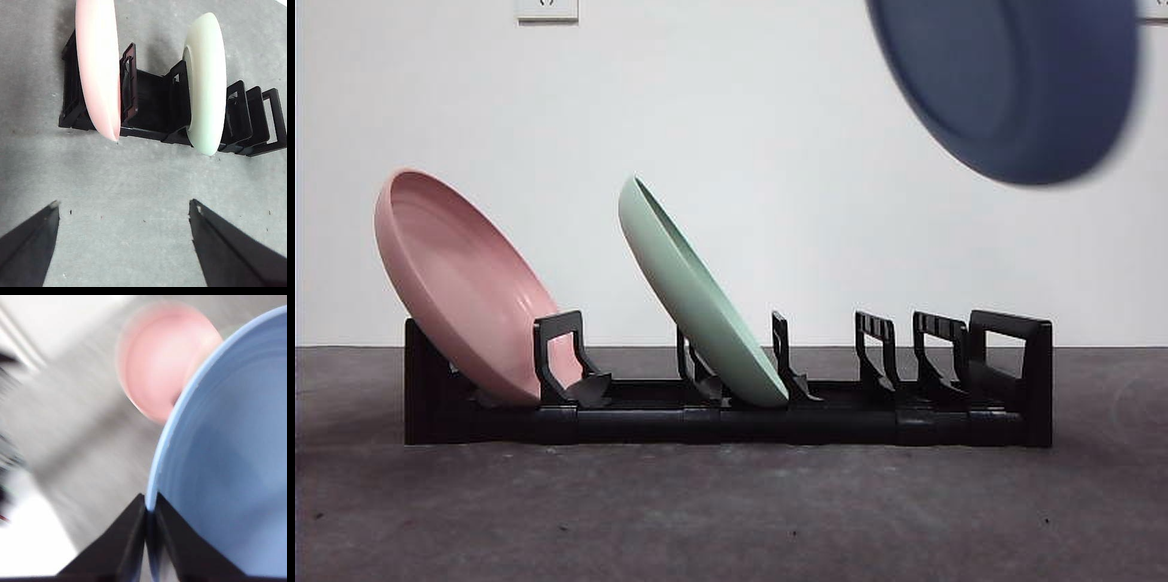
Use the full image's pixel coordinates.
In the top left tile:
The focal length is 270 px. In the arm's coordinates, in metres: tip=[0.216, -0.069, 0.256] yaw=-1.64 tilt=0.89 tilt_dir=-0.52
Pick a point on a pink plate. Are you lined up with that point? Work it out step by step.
Pink plate: pixel (100, 65)
Spot straight below the gripper: (29, 242)
Offset right in the image ≈ 0.015 m
Offset up in the image ≈ 0.145 m
Image right, in the arm's axes = (cos(yaw), sin(yaw)) = (cos(-1.64), sin(-1.64)) = (-0.069, -0.998)
Image up, in the arm's axes = (-sin(yaw), cos(yaw)) = (0.998, -0.069)
Move = offset right × image right + offset up × image up = 0.015 × (-0.069, -0.998) + 0.145 × (0.998, -0.069) = (0.144, -0.025) m
New position = tip + move = (0.216, -0.069) + (0.144, -0.025) = (0.360, -0.094) m
Length of the move = √(0.144² + (-0.025)²) = 0.146 m
Lined up (within 0.02 m)? 0.146 ≥ 0.02, so no
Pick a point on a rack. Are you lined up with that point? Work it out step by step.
Rack: pixel (169, 113)
Spot straight below the gripper: (29, 242)
Offset right in the image ≈ 0.189 m
Offset up in the image ≈ 0.206 m
Image right, in the arm's axes = (cos(yaw), sin(yaw)) = (cos(-1.64), sin(-1.64)) = (-0.069, -0.998)
Image up, in the arm's axes = (-sin(yaw), cos(yaw)) = (0.998, -0.069)
Move = offset right × image right + offset up × image up = 0.189 × (-0.069, -0.998) + 0.206 × (0.998, -0.069) = (0.193, -0.203) m
New position = tip + move = (0.216, -0.069) + (0.193, -0.203) = (0.409, -0.272) m
Length of the move = √(0.193² + (-0.203)²) = 0.280 m
Lined up (within 0.02 m)? 0.280 ≥ 0.02, so no
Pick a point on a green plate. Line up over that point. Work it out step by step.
Green plate: pixel (205, 81)
Spot straight below the gripper: (29, 242)
Offset right in the image ≈ 0.149 m
Offset up in the image ≈ 0.174 m
Image right, in the arm's axes = (cos(yaw), sin(yaw)) = (cos(-1.64), sin(-1.64)) = (-0.069, -0.998)
Image up, in the arm's axes = (-sin(yaw), cos(yaw)) = (0.998, -0.069)
Move = offset right × image right + offset up × image up = 0.149 × (-0.069, -0.998) + 0.174 × (0.998, -0.069) = (0.163, -0.161) m
New position = tip + move = (0.216, -0.069) + (0.163, -0.161) = (0.379, -0.230) m
Length of the move = √(0.163² + (-0.161)²) = 0.229 m
Lined up before the move (within 0.02 m)? 0.229 ≥ 0.02, so no
